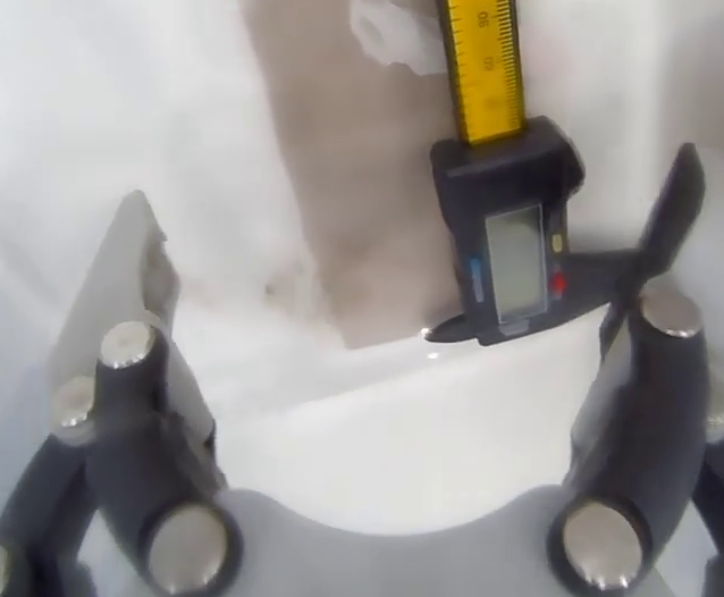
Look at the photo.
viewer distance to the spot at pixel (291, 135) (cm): 12.7
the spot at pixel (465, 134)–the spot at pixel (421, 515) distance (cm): 21.4
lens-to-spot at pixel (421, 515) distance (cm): 28.3
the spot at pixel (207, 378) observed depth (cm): 19.2
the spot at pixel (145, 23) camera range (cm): 10.6
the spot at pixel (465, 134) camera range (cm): 12.1
